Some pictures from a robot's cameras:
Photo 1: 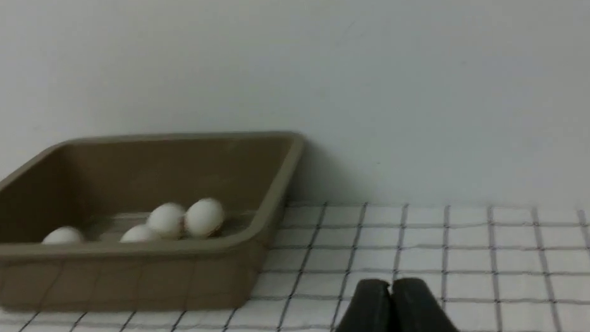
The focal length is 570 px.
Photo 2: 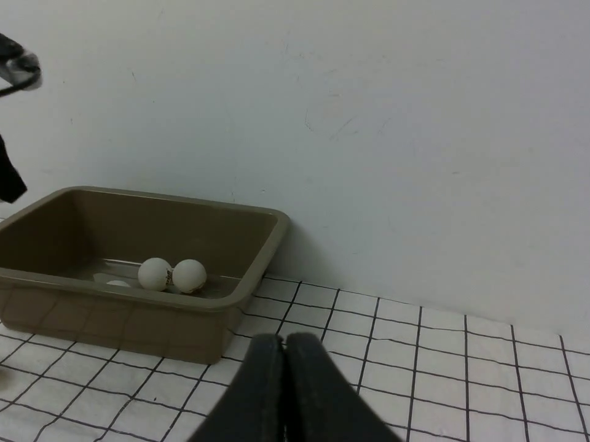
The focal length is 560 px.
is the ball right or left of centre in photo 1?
Left.
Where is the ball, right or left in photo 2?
Left.
